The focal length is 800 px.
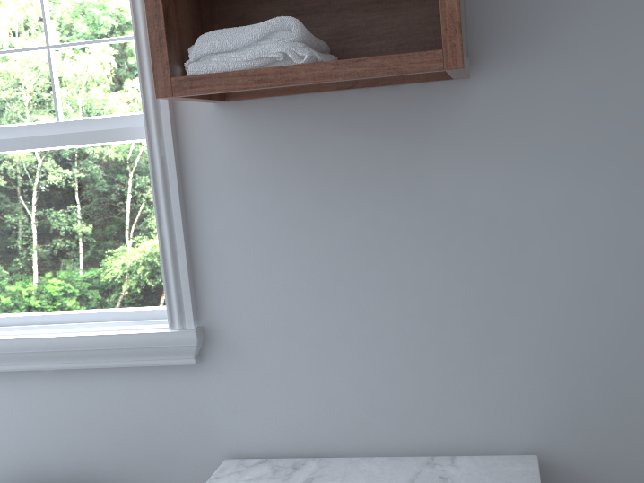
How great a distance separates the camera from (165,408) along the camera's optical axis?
2.19 metres

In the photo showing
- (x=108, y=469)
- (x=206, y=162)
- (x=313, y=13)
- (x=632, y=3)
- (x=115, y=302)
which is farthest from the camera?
(x=115, y=302)

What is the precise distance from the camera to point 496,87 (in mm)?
1886

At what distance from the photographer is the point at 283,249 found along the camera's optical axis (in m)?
2.06

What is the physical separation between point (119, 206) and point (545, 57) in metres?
12.8

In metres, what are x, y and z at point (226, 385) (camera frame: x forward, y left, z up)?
(2.15, 0.26, -0.39)

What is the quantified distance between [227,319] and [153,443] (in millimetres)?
424

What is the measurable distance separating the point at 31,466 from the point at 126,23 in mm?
13143

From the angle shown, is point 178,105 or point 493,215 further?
point 178,105

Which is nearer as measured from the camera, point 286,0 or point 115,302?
point 286,0

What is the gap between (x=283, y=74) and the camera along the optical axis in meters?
1.63

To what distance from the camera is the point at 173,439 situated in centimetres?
220

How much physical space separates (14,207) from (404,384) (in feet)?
42.4

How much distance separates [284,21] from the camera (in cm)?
165

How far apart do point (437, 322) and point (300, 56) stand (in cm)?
76

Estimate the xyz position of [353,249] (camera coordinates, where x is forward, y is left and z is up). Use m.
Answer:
(2.02, -0.08, -0.02)

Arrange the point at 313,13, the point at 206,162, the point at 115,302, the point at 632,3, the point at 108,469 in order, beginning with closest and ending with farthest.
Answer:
1. the point at 632,3
2. the point at 313,13
3. the point at 206,162
4. the point at 108,469
5. the point at 115,302

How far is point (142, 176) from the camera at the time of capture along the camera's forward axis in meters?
14.1

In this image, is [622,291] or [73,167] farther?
[73,167]

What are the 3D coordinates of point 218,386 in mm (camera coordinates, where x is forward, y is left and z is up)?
(2153, 278, -389)

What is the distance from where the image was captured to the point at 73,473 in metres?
2.29

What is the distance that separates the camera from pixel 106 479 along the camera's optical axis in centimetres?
227

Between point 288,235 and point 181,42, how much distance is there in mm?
557
